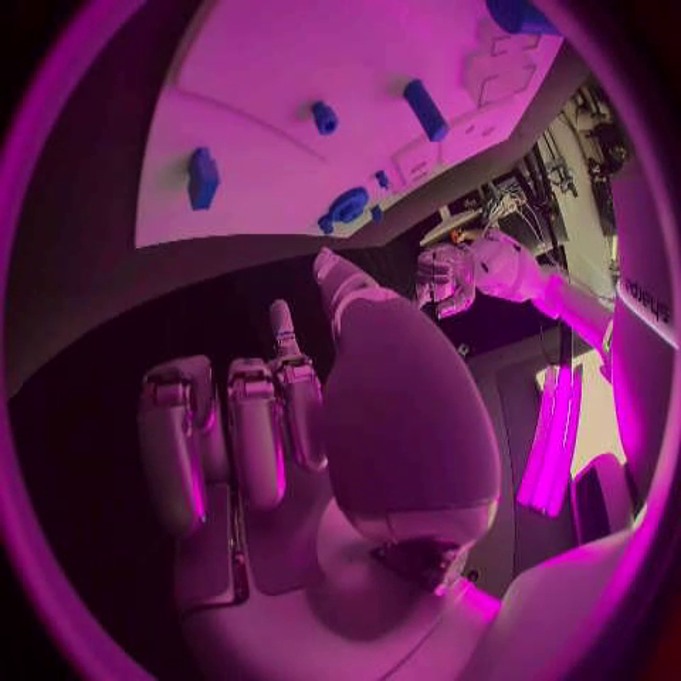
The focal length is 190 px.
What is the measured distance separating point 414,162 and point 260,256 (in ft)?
0.847

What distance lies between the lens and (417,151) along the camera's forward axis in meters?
0.175

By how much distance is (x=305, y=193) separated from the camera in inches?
7.26

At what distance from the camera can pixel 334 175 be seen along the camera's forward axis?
176mm

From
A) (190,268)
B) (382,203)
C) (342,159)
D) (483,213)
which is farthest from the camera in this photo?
(483,213)

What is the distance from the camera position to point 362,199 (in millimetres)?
238

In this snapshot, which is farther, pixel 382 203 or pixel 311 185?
pixel 382 203

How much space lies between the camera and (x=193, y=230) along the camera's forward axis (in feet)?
0.432

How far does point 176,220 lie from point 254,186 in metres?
0.068

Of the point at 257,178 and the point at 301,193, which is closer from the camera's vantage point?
the point at 257,178

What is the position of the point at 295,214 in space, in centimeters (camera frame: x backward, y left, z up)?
(-21.6, 4.8, 12.4)

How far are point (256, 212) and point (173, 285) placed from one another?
0.462 feet

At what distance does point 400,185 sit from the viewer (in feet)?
0.893

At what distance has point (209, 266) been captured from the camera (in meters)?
0.217

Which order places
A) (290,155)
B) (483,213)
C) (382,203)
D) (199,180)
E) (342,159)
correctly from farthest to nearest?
(483,213)
(382,203)
(342,159)
(290,155)
(199,180)

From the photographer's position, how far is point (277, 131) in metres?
0.094

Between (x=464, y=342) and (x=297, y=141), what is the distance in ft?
10.324

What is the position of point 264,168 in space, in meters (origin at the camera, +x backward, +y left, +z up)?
(-0.120, 0.054, 0.107)

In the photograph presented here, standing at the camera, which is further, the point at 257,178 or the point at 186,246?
the point at 186,246

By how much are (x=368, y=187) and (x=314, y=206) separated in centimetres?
8.5

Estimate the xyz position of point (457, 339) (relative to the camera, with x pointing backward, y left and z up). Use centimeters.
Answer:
(-258.6, -187.7, 0.5)

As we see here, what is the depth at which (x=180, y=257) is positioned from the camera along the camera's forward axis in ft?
0.543

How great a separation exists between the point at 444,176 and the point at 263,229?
36.3 cm
